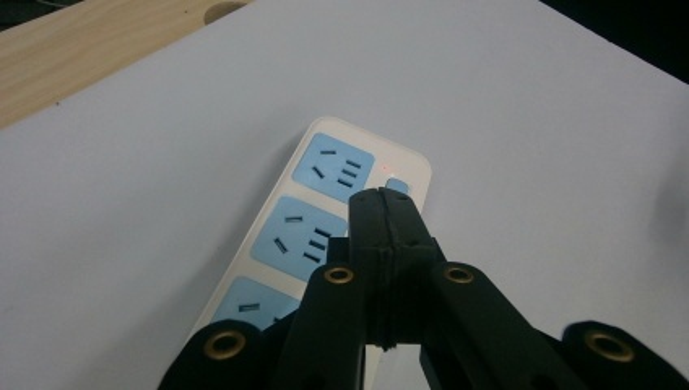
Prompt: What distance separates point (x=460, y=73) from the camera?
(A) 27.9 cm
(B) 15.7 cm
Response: A

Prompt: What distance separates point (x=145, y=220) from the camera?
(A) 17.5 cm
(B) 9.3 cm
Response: A

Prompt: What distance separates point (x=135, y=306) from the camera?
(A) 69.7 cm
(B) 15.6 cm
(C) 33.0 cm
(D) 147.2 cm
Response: B

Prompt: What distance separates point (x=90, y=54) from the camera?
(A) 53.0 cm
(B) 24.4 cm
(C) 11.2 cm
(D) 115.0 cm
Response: B

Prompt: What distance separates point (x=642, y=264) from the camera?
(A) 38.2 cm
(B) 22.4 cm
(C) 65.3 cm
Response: B

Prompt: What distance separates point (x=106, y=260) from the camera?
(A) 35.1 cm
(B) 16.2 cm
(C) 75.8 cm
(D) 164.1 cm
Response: B

